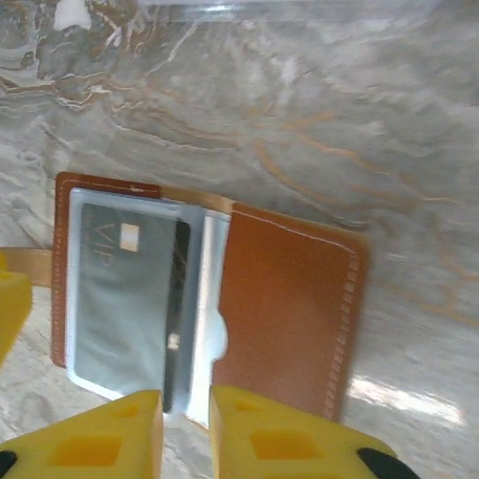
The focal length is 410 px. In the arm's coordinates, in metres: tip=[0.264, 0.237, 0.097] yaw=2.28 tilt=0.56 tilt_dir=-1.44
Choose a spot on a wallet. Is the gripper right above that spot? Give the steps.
Wallet: at (283, 277)
Spot straight below the gripper: (266, 324)
Error right in the picture ≈ 0.006 m
Error up in the picture ≈ 0.018 m
Picture right, in the arm's axes = (cos(yaw), sin(yaw)) = (cos(2.28), sin(2.28)) = (-0.651, 0.759)
Picture up, in the arm's axes = (-sin(yaw), cos(yaw)) = (-0.759, -0.651)
Move = error right × picture right + error up × picture up = 0.006 × (-0.651, 0.759) + 0.018 × (-0.759, -0.651) = (-0.018, -0.007) m
Goal = tip + move = (0.264, 0.237) + (-0.018, -0.007) = (0.246, 0.230) m
Length of the move = √((-0.018)² + (-0.007)²) = 0.019 m
Lined up (within 0.02 m)? 0.019 < 0.02, so yes
